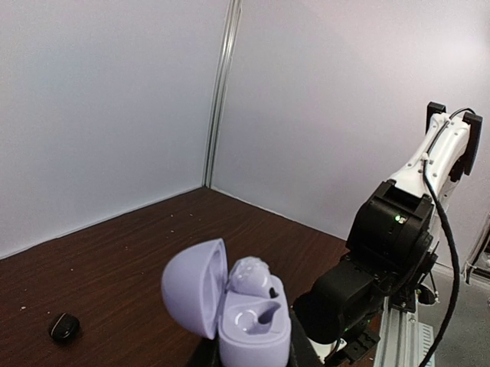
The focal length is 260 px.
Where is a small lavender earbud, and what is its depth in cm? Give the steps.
Location: (250, 279)
Endpoints: (230, 272), (271, 279)
Apparent size = √((271 − 230)² + (279 − 272)²) = 42 px
Physical size ≈ 1.4 cm
Distance = focal length × physical size ÷ apparent size = 260 × 1.4 ÷ 42 = 8.7 cm
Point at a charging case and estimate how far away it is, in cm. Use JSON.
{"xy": [253, 325], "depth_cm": 6.5}
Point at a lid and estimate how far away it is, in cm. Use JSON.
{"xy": [194, 277], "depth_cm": 6.3}
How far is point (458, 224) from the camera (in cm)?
61.6
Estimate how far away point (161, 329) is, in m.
0.358
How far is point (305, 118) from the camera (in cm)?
79.6
